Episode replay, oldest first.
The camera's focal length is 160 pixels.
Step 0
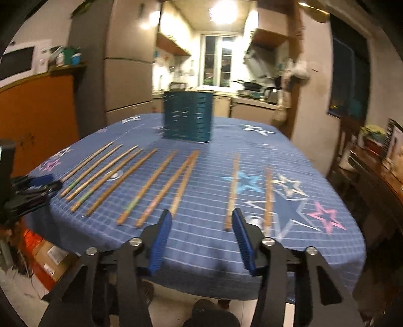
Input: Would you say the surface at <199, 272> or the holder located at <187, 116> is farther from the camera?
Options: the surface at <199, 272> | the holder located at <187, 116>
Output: the holder located at <187, 116>
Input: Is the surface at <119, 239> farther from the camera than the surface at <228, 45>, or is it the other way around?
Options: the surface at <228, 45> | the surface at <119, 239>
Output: the surface at <228, 45>
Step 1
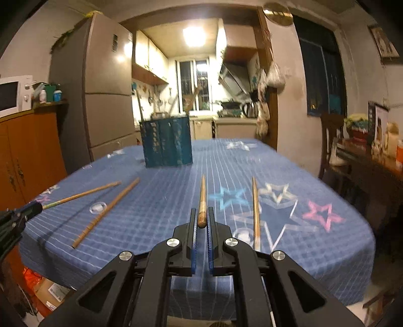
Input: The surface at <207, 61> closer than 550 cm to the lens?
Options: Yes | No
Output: Yes
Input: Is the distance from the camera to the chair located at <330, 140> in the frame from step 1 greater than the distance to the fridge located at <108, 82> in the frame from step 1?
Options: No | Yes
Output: Yes
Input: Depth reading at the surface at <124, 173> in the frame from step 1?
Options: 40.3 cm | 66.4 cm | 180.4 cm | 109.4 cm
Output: 40.3 cm
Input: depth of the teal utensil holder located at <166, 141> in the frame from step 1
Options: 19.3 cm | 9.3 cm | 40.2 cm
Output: 40.2 cm
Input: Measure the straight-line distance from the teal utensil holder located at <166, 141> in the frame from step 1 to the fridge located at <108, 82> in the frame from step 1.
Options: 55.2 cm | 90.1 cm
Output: 90.1 cm
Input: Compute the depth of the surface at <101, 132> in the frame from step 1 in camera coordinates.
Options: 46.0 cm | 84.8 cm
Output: 84.8 cm
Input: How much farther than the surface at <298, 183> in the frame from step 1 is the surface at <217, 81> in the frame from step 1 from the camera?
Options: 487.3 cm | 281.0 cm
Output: 281.0 cm
